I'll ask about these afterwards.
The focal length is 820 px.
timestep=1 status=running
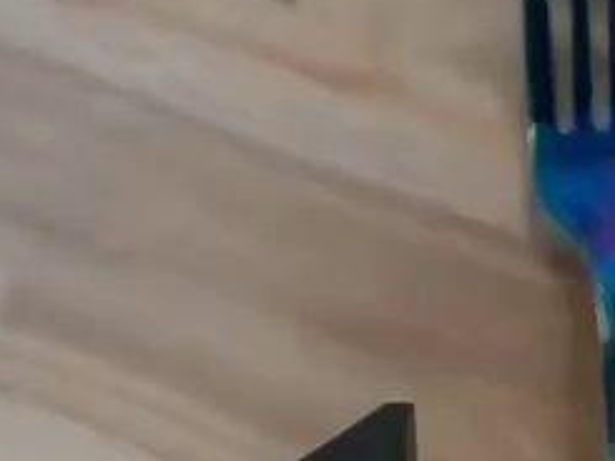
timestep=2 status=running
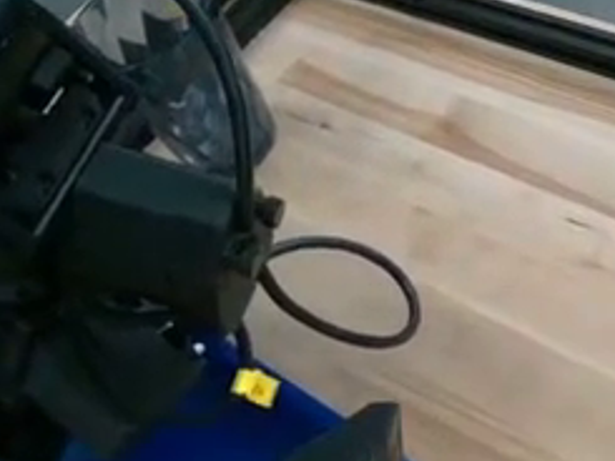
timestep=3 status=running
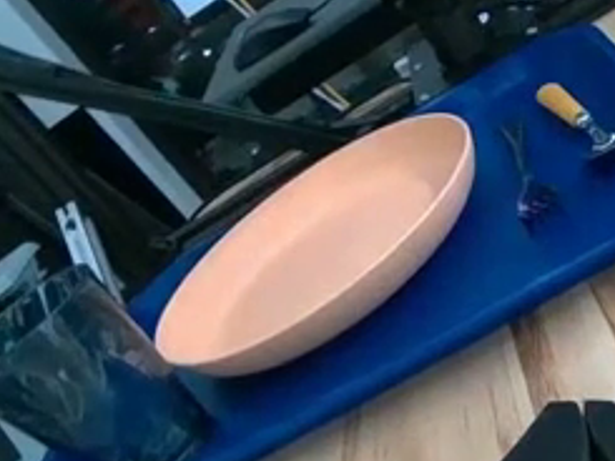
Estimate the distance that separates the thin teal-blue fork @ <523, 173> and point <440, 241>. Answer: 7.8cm
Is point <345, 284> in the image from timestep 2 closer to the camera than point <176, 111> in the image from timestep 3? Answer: Yep
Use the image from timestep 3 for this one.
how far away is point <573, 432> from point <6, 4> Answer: 379.3cm
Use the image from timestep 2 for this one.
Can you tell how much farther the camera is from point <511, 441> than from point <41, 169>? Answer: 8.8cm
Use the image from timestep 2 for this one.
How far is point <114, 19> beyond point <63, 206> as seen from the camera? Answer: 23.4cm
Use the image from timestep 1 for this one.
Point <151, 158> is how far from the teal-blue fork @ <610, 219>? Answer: 8.3cm
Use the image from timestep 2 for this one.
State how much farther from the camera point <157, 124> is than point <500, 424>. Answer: 15.3cm
